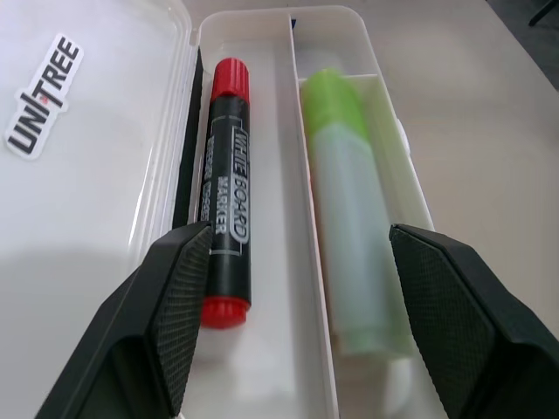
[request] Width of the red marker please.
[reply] ~16 mm
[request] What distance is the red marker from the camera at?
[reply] ~115 mm
